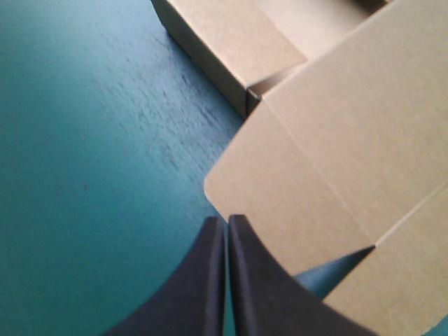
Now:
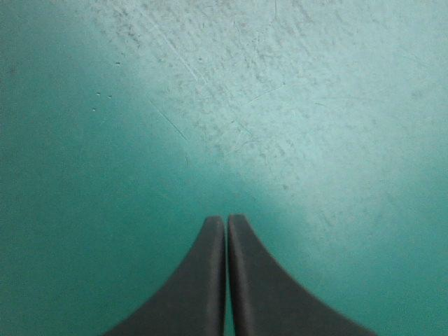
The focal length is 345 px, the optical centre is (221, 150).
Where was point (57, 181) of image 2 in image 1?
[114, 272]
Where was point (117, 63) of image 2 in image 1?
[161, 182]
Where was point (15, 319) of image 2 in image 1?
out of view
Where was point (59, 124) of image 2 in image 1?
[117, 227]
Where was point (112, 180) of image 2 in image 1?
[155, 271]
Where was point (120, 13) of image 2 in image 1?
[164, 147]
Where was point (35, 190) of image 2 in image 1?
[97, 279]
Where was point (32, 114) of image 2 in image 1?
[98, 220]
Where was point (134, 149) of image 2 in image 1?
[172, 247]
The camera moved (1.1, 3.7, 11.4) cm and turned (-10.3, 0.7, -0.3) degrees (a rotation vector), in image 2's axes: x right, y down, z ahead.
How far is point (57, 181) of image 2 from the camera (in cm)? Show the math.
Match in image 1: (114, 272)
Lens distortion: small
Corrected for the turn = (114, 272) rotated by (10.3, -0.7, 0.3) degrees = (114, 206)
Shift in x = 114 − 57 = 57 px
Pixels from centre = 114 − 221 = -107 px
Depth = (focal length × move right − pixels from centre × move ahead) / shift = (345 × 1.1 − (-107) × 11.4) / 57 = (379.5 − (-1219.8)) / 57 = 1599.3 / 57 = 28.1 cm
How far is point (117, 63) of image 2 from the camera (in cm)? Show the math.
Match in image 1: (161, 182)
Lens distortion: small
Corrected for the turn = (161, 182) rotated by (10.3, -0.7, 0.3) degrees = (157, 119)
Shift in y = 119 − 63 = 56 px
Pixels from centre = 119 − 150 = -31 px
Depth = (focal length × move down − pixels from centre × move ahead) / shift = (345 × 3.7 − (-31) × 11.4) / 56 = (1276.5 − (-353.4)) / 56 = 1629.9 / 56 = 29.1 cm
